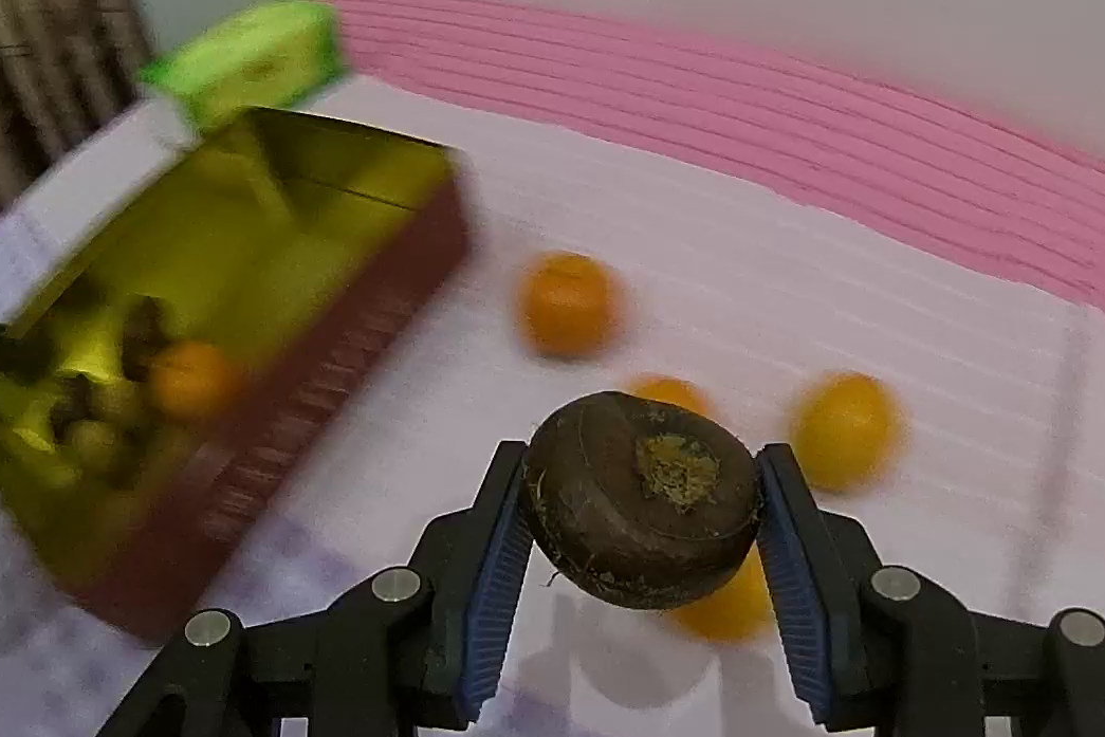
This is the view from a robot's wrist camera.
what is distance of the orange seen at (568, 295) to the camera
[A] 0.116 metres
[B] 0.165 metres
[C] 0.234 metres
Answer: C
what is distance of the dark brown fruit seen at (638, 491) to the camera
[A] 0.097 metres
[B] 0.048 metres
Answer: A
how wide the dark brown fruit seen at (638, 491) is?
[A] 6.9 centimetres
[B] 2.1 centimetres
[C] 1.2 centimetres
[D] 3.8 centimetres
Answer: D
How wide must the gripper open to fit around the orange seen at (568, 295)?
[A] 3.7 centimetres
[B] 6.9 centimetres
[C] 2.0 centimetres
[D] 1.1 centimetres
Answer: A
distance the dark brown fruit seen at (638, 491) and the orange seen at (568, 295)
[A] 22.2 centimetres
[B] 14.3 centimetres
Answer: B
